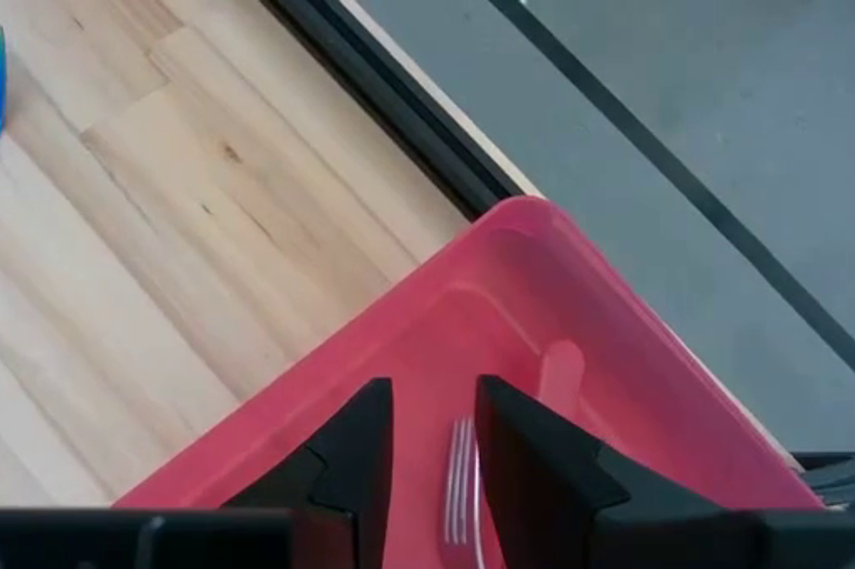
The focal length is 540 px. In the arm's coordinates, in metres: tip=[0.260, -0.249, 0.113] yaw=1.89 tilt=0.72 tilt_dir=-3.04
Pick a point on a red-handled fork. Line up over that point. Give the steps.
Red-handled fork: pixel (463, 484)
Going straight down, the gripper lands at: (359, 444)
Offset right in the picture ≈ 0.045 m
Offset up in the picture ≈ -0.015 m
Picture right, in the arm's axes = (cos(yaw), sin(yaw)) = (cos(1.89), sin(1.89)) = (-0.314, 0.949)
Picture up, in the arm's axes = (-sin(yaw), cos(yaw)) = (-0.949, -0.314)
Move = offset right × picture right + offset up × picture up = 0.045 × (-0.314, 0.949) + (-0.015) × (-0.949, -0.314) = (0.000, 0.047) m
Goal = tip + move = (0.260, -0.249) + (0.000, 0.047) = (0.260, -0.202) m
Distance to move = √(0.000² + 0.047²) = 0.047 m
Lined up before the move (within 0.02 m)? 0.047 ≥ 0.02, so no
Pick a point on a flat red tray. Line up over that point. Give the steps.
Flat red tray: pixel (643, 392)
Going straight down, the gripper lands at: (359, 444)
Offset right in the picture ≈ 0.110 m
Offset up in the picture ≈ 0.021 m
Picture right, in the arm's axes = (cos(yaw), sin(yaw)) = (cos(1.89), sin(1.89)) = (-0.314, 0.949)
Picture up, in the arm's axes = (-sin(yaw), cos(yaw)) = (-0.949, -0.314)
Move = offset right × picture right + offset up × picture up = 0.110 × (-0.314, 0.949) + 0.021 × (-0.949, -0.314) = (-0.054, 0.098) m
Goal = tip + move = (0.260, -0.249) + (-0.054, 0.098) = (0.206, -0.151) m
Distance to move = √((-0.054)² + 0.098²) = 0.112 m
Lined up before the move (within 0.02 m)? 0.112 ≥ 0.02, so no
